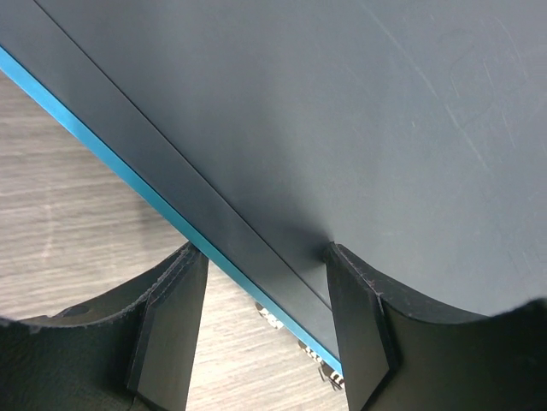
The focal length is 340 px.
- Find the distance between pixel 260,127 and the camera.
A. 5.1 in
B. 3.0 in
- A. 5.1 in
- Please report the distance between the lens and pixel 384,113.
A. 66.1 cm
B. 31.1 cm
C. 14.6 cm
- C. 14.6 cm
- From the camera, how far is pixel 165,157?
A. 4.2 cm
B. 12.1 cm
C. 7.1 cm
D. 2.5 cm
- B. 12.1 cm
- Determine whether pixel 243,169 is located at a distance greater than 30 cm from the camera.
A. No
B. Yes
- A. No
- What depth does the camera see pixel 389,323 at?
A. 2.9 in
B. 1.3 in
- A. 2.9 in
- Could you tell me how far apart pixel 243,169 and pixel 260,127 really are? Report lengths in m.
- 0.018 m
